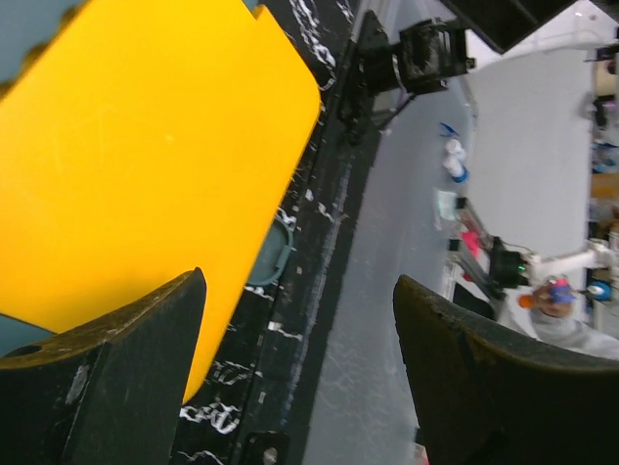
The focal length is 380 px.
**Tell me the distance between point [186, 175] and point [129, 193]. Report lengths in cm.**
2.8

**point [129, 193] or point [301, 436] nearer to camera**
point [129, 193]

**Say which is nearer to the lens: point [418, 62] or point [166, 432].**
point [166, 432]

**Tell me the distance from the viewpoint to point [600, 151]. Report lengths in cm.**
215.6

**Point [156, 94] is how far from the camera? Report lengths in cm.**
15.7

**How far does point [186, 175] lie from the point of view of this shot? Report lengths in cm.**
16.7

